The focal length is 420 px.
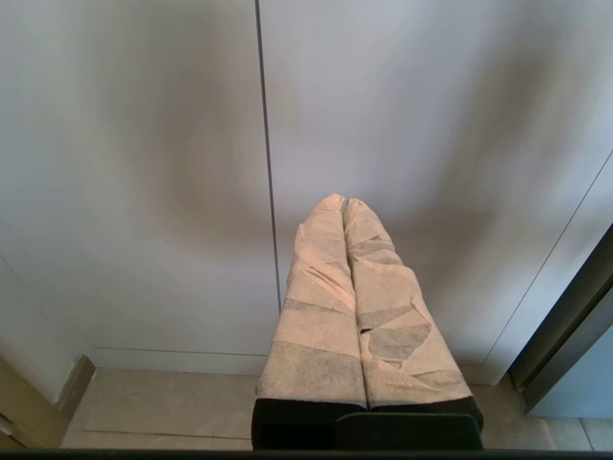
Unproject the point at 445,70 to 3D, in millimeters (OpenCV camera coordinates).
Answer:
(159, -183, 478)

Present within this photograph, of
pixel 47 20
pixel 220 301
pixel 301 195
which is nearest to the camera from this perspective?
pixel 47 20

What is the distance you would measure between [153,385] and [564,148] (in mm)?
1020

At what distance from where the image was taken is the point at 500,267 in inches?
28.08

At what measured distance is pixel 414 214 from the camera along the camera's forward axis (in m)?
0.637

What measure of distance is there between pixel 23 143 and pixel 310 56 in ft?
1.341

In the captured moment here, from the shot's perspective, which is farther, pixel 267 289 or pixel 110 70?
pixel 267 289

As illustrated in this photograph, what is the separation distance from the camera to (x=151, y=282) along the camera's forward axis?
0.782 m

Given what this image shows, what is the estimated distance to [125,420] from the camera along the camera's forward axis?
1.001 metres

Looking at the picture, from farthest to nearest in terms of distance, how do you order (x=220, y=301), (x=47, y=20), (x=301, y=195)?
(x=220, y=301)
(x=301, y=195)
(x=47, y=20)

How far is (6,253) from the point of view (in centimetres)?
72.7

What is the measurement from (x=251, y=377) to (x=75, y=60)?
81.3cm

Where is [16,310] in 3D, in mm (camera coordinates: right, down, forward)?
(-553, 153, 782)

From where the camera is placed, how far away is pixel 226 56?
0.475m

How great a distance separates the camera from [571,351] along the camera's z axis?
31.30 inches

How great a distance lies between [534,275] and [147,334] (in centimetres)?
79.3

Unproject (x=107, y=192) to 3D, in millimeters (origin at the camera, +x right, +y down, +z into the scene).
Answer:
(-299, -56, 624)

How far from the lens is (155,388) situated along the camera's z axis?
1.045m

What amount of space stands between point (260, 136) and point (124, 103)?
172 millimetres

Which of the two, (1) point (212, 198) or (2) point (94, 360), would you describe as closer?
(1) point (212, 198)

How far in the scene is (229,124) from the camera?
21.16 inches

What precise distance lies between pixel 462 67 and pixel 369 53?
0.108 meters
